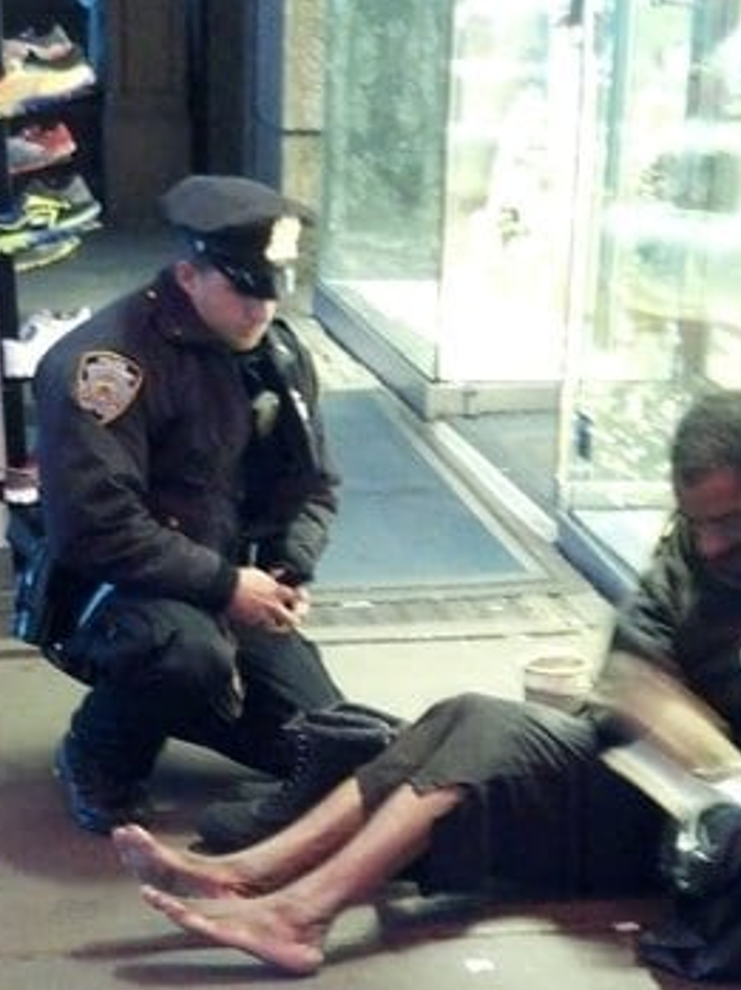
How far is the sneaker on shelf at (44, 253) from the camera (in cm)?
525.0
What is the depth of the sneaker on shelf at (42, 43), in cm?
520.7
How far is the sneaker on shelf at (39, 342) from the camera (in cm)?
530.5
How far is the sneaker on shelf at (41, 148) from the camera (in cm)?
526.2
